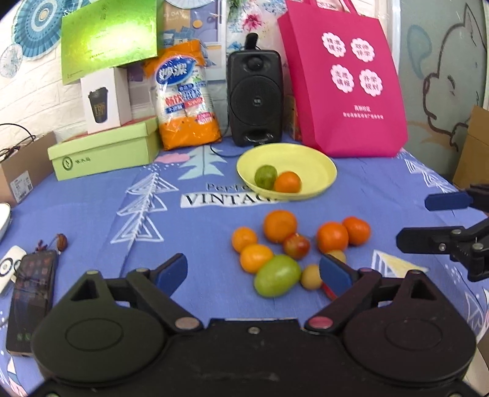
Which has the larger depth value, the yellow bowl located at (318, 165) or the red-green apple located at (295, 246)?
The yellow bowl.
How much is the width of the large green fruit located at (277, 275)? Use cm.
About 4.8 cm.
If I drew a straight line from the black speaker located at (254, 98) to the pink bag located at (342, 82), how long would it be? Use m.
About 0.212 m.
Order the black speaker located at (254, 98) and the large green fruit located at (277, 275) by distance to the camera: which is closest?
The large green fruit.
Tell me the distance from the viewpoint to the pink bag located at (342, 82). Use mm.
About 450 mm.
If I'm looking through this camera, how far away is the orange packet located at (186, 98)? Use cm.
About 48.7 cm.
